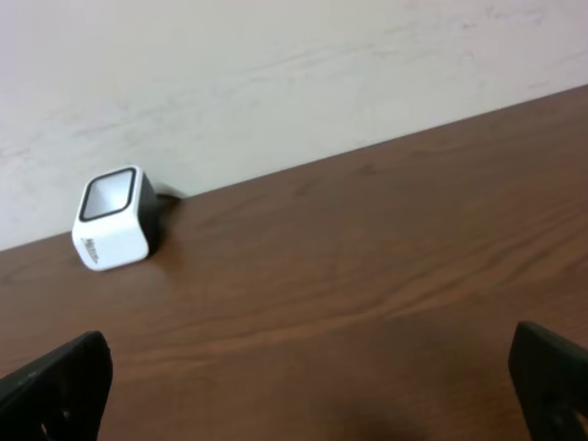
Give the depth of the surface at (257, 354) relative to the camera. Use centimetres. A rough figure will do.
32 centimetres, roughly.
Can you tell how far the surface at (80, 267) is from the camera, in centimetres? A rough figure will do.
Close to 53 centimetres.
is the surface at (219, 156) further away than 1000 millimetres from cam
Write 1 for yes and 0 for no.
0
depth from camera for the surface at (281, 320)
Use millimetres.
I'd say 340 millimetres.
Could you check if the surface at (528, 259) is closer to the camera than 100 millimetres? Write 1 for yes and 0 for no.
0
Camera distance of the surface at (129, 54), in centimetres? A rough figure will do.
The camera is 52 centimetres from the surface at (129, 54).
